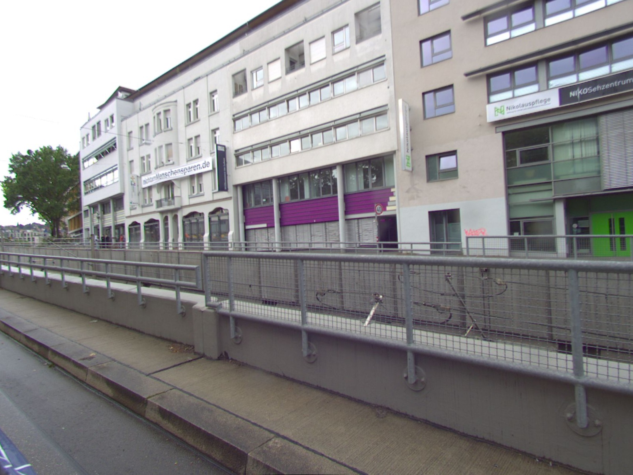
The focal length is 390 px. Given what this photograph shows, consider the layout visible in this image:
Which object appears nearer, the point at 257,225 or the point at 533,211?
the point at 533,211

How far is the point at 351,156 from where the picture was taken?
26503mm

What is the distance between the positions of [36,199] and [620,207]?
83.1 meters

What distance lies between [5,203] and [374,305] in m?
75.2

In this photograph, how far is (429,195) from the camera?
23272mm

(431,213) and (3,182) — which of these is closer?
(431,213)

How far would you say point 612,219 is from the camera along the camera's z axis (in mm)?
19611

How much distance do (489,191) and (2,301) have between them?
68.8 feet

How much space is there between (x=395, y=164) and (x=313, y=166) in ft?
20.9

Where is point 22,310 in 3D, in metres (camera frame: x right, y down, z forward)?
(-5.61, 1.36, 7.35)

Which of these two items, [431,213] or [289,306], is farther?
[431,213]

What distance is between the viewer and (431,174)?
76.5 feet

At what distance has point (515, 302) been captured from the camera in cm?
976

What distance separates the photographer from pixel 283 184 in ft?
106

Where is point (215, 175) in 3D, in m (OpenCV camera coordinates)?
(-9.34, -5.61, 36.31)

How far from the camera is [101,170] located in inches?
2029

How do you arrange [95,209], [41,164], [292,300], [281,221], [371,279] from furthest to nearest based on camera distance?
[41,164], [95,209], [281,221], [292,300], [371,279]

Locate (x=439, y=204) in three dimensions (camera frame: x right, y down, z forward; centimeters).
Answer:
(708, -187, 2294)

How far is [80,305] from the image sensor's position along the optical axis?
6781mm

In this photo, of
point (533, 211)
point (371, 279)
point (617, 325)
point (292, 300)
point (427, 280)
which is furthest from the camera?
point (533, 211)

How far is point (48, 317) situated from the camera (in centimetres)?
681

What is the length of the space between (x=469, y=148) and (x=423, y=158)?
8.48ft

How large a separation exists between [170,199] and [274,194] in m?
15.5
